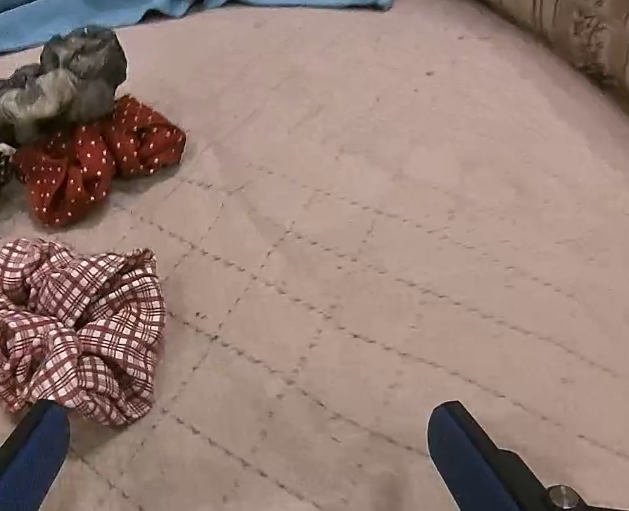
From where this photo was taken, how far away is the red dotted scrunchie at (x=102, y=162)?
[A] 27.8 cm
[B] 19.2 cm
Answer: B
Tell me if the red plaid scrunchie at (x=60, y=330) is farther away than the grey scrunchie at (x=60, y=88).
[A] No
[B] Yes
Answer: A
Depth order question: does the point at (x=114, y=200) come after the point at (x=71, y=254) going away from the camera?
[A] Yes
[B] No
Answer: A
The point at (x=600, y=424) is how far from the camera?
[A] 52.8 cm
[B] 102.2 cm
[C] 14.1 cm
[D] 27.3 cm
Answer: C
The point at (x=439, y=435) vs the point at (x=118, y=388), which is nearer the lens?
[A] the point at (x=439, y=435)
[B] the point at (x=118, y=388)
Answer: A
